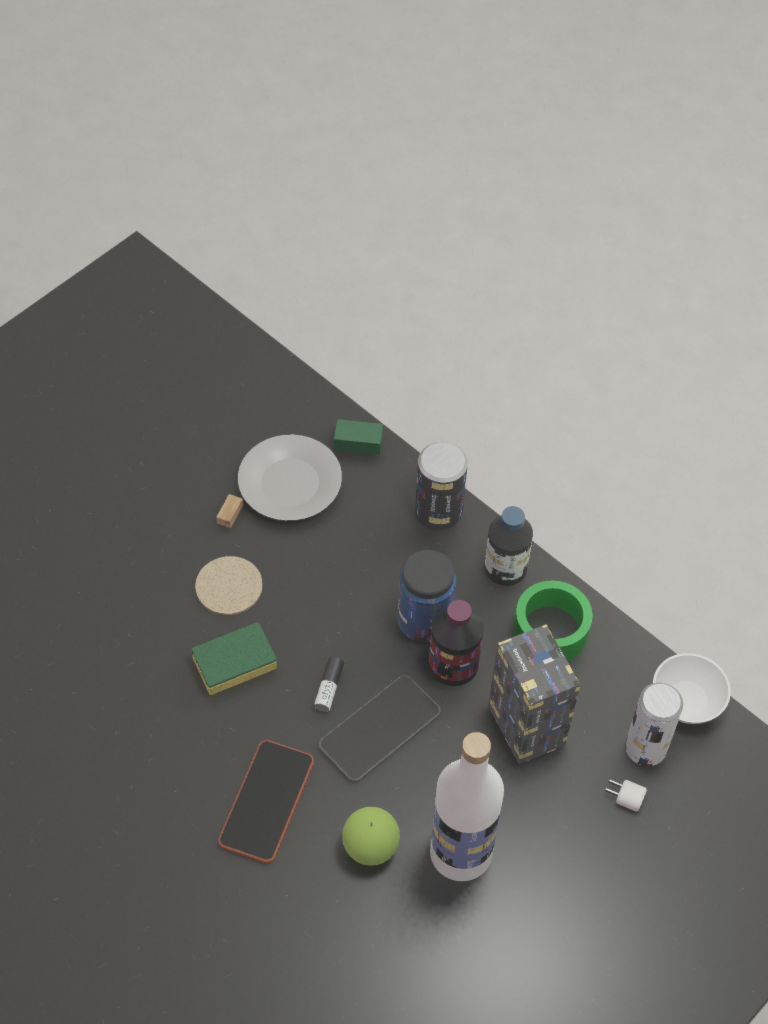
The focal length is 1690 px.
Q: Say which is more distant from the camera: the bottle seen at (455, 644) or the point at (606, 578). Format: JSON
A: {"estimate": "point at (606, 578)"}
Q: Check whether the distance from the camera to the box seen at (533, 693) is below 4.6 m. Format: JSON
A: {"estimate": true}
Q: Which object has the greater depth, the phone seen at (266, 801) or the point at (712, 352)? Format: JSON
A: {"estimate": "point at (712, 352)"}
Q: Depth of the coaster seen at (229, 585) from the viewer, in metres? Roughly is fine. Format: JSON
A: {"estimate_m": 2.3}
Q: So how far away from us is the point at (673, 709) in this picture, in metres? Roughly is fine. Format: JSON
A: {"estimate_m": 2.0}
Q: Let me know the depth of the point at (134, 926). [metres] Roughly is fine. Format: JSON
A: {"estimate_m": 2.0}
